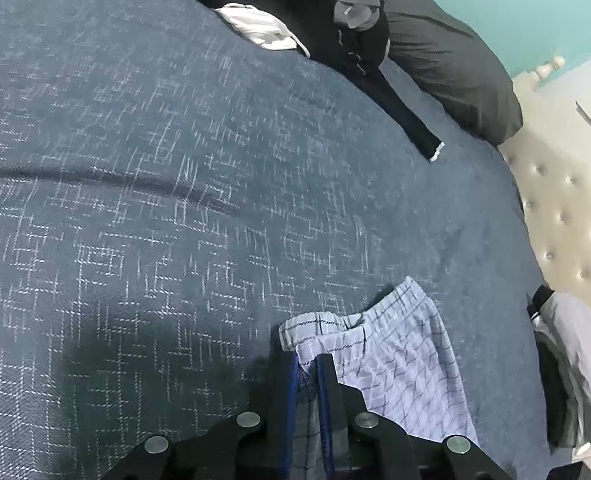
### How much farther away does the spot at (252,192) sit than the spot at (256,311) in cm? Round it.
Estimated 4 centimetres.

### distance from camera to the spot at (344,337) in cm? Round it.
Close to 17 centimetres.

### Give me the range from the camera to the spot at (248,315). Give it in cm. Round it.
15 centimetres from the camera.

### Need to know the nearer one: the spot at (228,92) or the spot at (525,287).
The spot at (228,92) is nearer.

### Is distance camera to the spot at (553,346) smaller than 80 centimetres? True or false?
true

